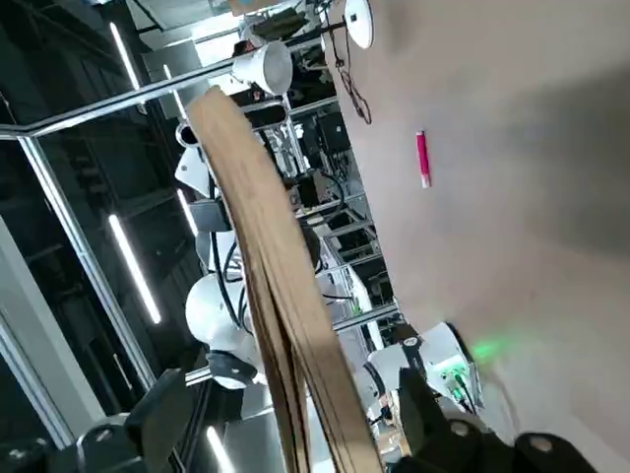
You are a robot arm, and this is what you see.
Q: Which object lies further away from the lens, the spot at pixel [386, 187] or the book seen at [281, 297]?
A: The spot at pixel [386, 187]
